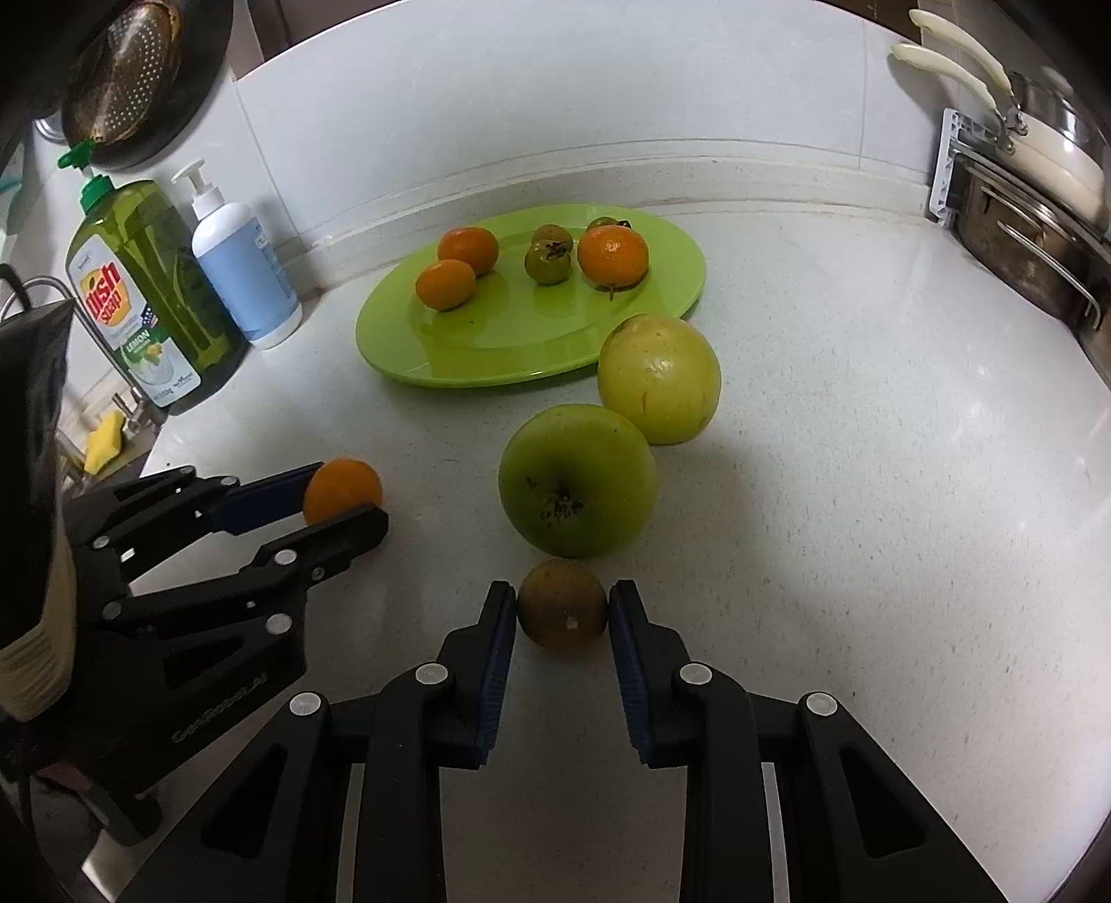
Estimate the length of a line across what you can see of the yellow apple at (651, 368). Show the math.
Actual span ≈ 5.0 cm
Edges: (610, 332), (710, 420)
Apparent span = √((710 − 610)² + (420 − 332)²) = 133 px
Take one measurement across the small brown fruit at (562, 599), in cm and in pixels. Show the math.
Actual span ≈ 2.8 cm
Edges: (558, 654), (566, 559)
Apparent span = √((566 − 558)² + (654 − 559)²) = 95 px
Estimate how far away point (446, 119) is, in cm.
25.3
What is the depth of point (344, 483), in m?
0.151
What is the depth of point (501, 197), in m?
0.312
